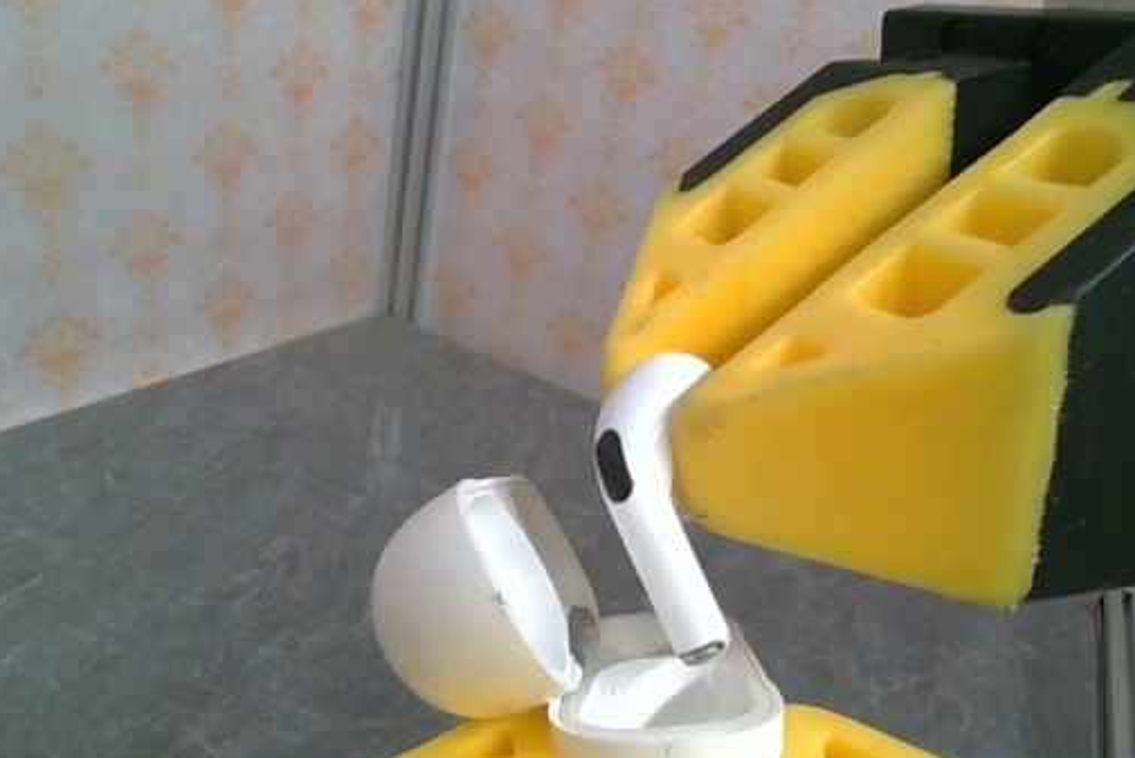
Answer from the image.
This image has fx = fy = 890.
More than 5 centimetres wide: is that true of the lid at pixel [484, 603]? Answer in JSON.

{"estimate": false}

